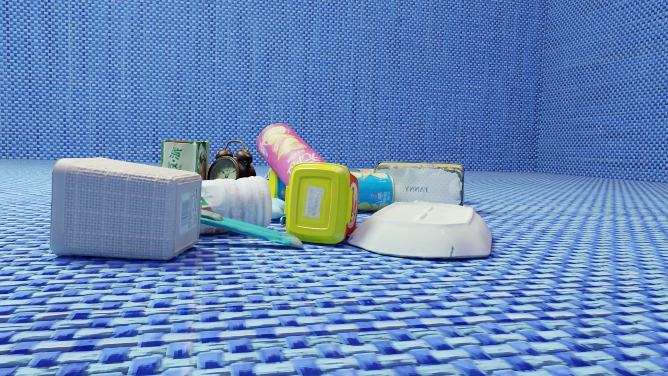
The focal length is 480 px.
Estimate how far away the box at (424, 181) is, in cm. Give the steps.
Edge pixels: (374, 171), (464, 173)
True span across the view: about 17.0 cm
Span in the image = sqrt((464 - 374)^2 + (173 - 171)^2) = 90 px
Distance = focal length * true span / span in the image = 480 * 17.0 / 90 = 90.7 cm
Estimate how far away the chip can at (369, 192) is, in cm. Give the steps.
Edge pixels: (269, 187), (394, 191)
True span across the view: about 21.5 cm
Span in the image = sqrt((394 - 269)^2 + (191 - 187)^2) = 125 px
Distance = focal length * true span / span in the image = 480 * 21.5 / 125 = 82.6 cm
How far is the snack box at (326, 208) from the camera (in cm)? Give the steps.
Edge pixels: (321, 162), (321, 243)
True span across the view: about 9.7 cm
Span in the image = 243 - 162 = 81 px
Distance = focal length * true span / span in the image = 480 * 9.7 / 81 = 57.5 cm
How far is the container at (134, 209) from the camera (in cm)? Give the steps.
Edge pixels: (51, 203), (201, 210)
True span across the view: about 14.6 cm
Span in the image = sqrt((201 - 51)^2 + (210 - 203)^2) = 150 px
Distance = focal length * true span / span in the image = 480 * 14.6 / 150 = 46.7 cm
